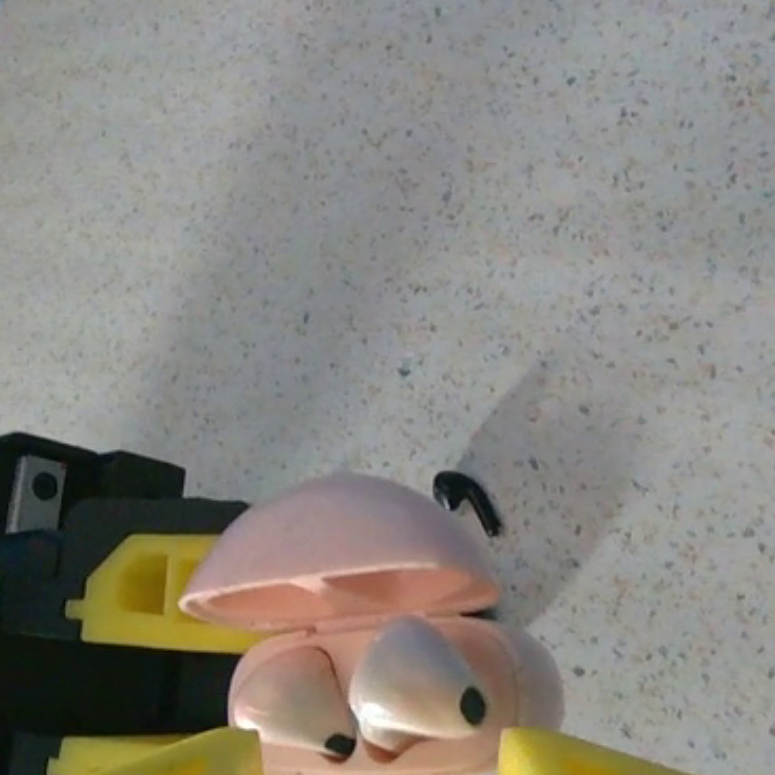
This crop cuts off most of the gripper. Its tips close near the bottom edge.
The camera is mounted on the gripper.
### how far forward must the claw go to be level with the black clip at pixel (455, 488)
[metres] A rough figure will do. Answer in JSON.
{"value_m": 0.21}

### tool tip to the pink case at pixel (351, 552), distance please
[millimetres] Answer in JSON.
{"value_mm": 25}

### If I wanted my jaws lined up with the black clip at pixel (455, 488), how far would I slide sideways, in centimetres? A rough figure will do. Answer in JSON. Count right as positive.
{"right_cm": 3}

